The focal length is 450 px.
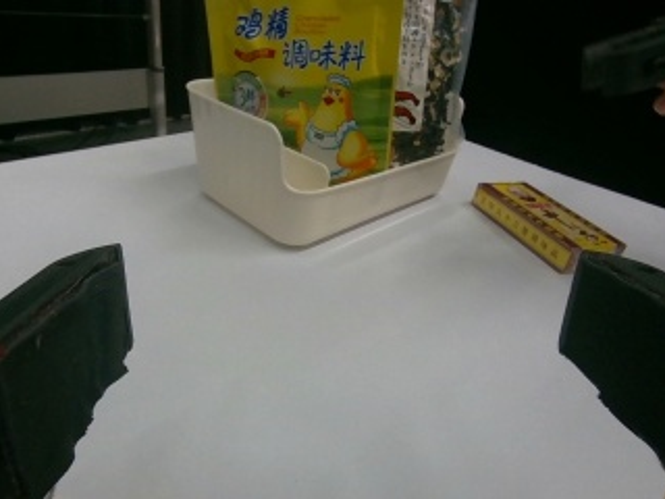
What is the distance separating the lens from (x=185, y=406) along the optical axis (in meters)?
0.206

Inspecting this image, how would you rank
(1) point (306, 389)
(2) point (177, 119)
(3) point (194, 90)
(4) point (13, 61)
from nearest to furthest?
(1) point (306, 389), (3) point (194, 90), (4) point (13, 61), (2) point (177, 119)

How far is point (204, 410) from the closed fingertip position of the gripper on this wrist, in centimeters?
12.9

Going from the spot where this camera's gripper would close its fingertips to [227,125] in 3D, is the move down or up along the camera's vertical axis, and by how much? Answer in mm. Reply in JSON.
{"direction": "up", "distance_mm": 95}

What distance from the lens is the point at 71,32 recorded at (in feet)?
5.212

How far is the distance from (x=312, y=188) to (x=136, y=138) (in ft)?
6.633

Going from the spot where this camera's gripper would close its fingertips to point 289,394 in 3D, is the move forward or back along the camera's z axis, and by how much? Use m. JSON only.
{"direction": "forward", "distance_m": 0.108}

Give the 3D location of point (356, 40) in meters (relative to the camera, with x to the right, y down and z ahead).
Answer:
(0.016, -0.143, 0.310)

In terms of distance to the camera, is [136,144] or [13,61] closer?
[136,144]

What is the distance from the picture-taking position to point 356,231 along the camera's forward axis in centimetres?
37.1

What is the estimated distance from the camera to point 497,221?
1.391ft

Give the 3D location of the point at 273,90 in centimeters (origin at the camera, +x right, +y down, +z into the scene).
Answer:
(-4.5, -12.0, 33.8)

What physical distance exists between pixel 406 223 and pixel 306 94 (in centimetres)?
14.0

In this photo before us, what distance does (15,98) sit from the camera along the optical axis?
1429mm

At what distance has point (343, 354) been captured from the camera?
0.825 ft

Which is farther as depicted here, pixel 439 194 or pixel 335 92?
pixel 439 194

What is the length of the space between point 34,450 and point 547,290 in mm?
345

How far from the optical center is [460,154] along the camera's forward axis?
0.582m

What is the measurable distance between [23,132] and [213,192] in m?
2.017

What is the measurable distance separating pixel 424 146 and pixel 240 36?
0.184m

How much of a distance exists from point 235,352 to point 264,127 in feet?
0.463

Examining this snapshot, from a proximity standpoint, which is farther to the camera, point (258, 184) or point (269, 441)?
point (258, 184)

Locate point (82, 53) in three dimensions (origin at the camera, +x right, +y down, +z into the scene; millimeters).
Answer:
(-951, -747, 1647)

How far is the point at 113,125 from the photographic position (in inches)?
84.18

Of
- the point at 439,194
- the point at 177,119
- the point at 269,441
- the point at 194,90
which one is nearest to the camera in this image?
the point at 269,441

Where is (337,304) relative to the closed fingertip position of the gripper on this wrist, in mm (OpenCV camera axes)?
(1, 27, 174)

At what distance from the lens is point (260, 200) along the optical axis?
0.323 m
